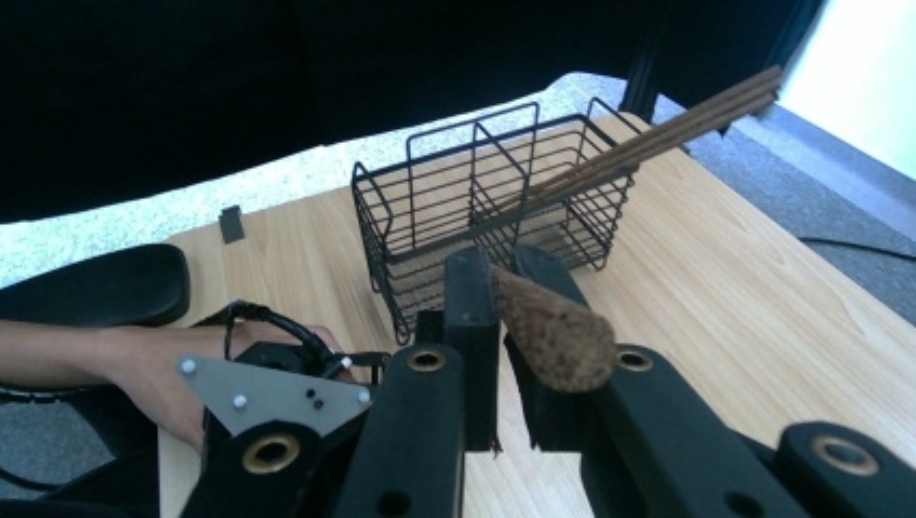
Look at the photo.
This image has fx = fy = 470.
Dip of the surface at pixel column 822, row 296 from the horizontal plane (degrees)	0°
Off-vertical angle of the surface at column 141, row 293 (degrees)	86°
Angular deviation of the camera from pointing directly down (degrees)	42°
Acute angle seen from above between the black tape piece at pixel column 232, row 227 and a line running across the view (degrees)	64°
